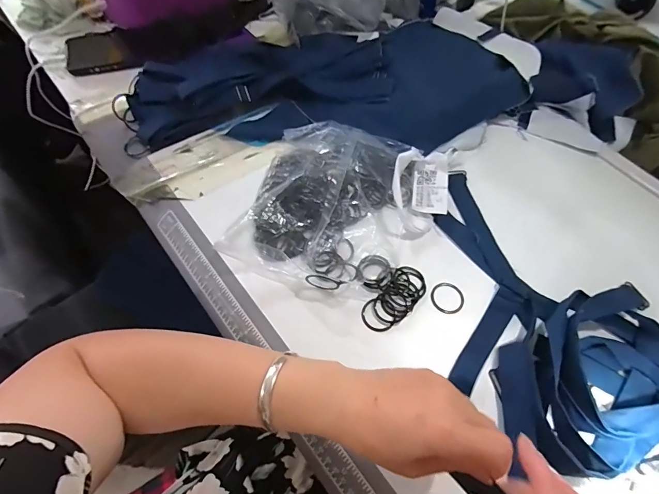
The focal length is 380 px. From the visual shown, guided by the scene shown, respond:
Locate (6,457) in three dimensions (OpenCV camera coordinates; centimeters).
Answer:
(-16.7, 10.9, 19.9)

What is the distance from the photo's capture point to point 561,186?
0.50 metres

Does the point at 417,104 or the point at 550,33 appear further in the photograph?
the point at 550,33

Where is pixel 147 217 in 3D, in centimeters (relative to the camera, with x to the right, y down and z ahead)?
(-21.1, -3.4, 44.9)

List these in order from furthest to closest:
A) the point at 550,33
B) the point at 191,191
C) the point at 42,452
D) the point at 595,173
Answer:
the point at 550,33, the point at 595,173, the point at 191,191, the point at 42,452

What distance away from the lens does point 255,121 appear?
51.6cm

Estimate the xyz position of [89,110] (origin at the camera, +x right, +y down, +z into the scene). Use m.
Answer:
(-0.319, -0.182, 0.525)

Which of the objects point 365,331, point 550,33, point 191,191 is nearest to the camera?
point 365,331

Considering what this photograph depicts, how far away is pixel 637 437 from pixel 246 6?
30.74 inches

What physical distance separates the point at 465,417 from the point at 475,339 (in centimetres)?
14.9

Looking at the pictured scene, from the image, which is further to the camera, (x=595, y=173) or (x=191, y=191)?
(x=595, y=173)

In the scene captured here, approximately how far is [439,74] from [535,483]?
1.561 ft

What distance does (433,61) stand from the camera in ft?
1.70

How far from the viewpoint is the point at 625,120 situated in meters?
0.61

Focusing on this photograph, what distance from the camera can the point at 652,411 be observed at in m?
0.32

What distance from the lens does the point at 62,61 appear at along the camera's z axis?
60.1cm

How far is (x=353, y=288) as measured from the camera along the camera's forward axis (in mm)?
392

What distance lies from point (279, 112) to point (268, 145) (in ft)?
0.19

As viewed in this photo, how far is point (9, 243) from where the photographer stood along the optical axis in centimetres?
71.1

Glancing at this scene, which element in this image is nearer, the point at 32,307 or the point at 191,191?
the point at 191,191

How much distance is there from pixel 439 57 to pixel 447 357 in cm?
40.6

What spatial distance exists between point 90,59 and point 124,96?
178 millimetres

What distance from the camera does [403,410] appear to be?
0.798 ft
